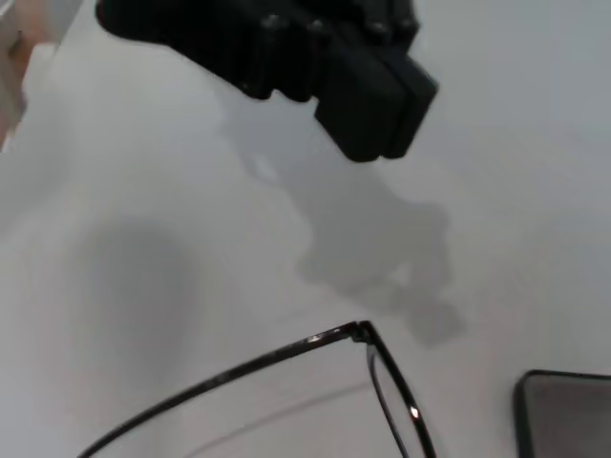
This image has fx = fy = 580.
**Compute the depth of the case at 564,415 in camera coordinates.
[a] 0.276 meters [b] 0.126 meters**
[a]

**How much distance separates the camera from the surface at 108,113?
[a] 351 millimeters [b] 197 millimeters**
[a]

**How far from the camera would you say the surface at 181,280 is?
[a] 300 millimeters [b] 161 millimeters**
[a]

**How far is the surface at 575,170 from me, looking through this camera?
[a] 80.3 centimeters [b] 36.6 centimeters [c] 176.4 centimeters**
[b]

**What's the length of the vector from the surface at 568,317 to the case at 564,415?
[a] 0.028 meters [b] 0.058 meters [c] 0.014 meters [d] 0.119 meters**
[b]

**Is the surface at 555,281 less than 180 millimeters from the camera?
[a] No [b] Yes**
[a]

